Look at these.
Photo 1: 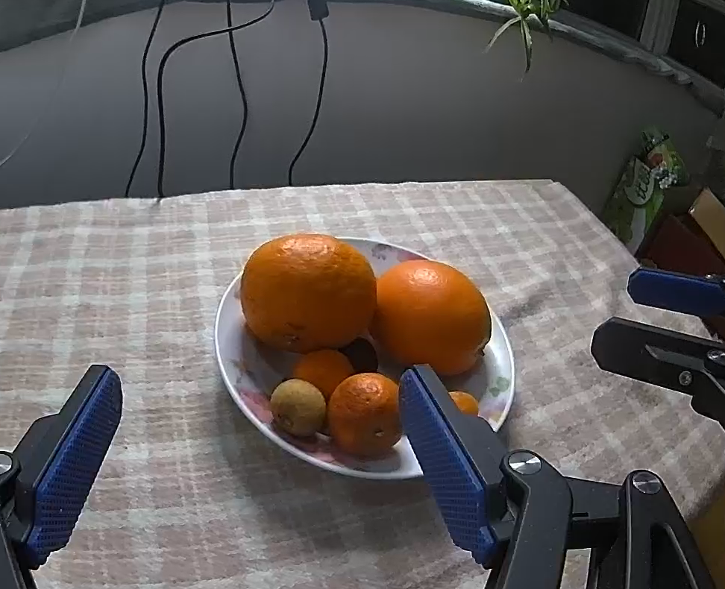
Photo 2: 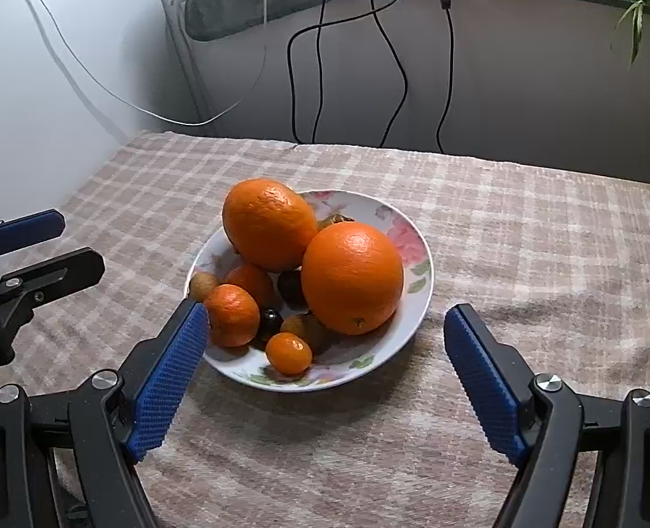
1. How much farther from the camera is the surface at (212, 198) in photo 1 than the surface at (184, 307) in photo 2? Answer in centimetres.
28 cm
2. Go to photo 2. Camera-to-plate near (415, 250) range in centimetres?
26 cm
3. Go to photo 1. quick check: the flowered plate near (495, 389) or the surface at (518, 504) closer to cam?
The surface at (518, 504)
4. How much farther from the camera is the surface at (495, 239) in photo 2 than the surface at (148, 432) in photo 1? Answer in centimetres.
7 cm
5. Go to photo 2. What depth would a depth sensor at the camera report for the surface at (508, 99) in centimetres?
41 cm
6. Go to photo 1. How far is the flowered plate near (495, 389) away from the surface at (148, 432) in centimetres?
19 cm
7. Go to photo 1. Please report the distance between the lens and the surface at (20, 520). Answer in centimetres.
6 cm
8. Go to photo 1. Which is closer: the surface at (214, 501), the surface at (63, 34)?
The surface at (214, 501)
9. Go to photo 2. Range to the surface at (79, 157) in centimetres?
47 cm
